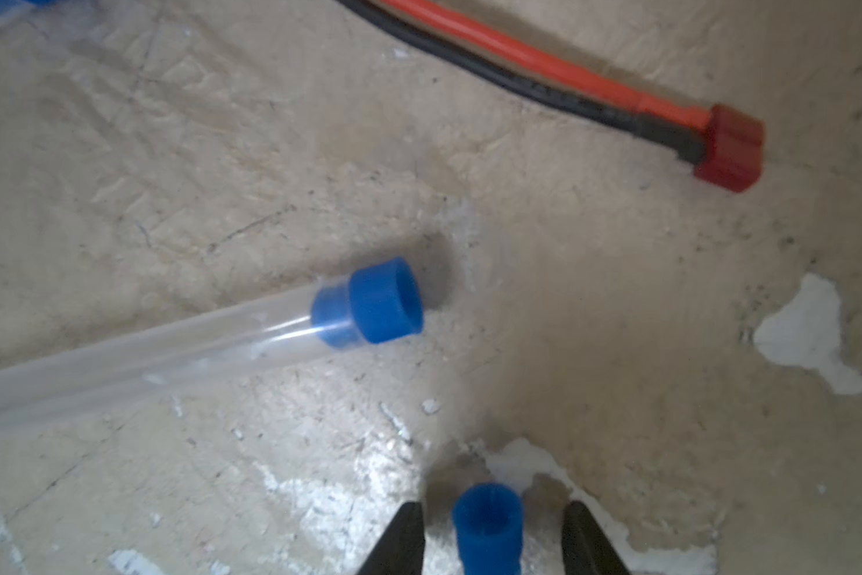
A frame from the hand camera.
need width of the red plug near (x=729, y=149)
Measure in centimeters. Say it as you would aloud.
One centimetre
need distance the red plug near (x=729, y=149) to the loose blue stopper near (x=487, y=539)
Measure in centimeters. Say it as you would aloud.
Nine centimetres
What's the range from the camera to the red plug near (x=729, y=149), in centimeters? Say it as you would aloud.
Seven centimetres
